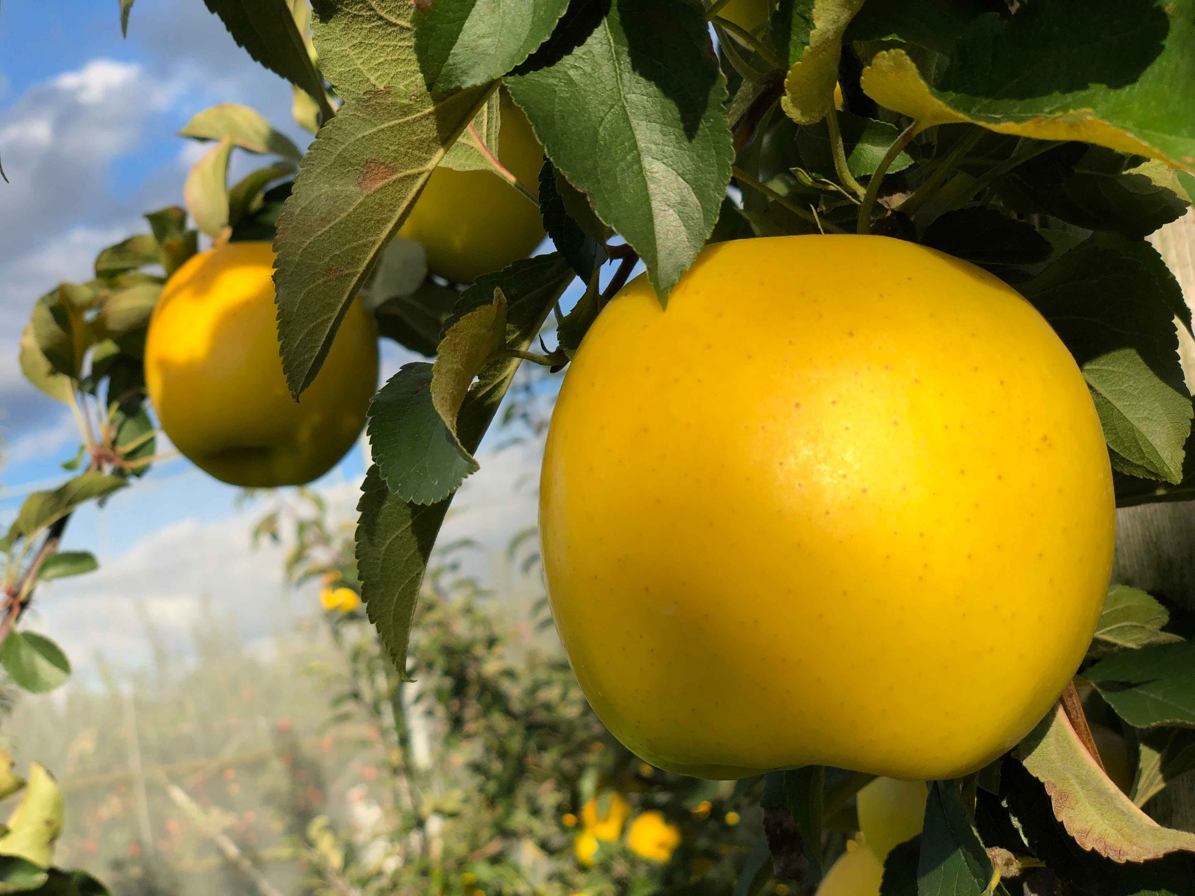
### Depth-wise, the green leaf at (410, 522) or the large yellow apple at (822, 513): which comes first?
Should be the large yellow apple.

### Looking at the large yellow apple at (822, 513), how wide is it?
Somewhere near 81 millimetres.

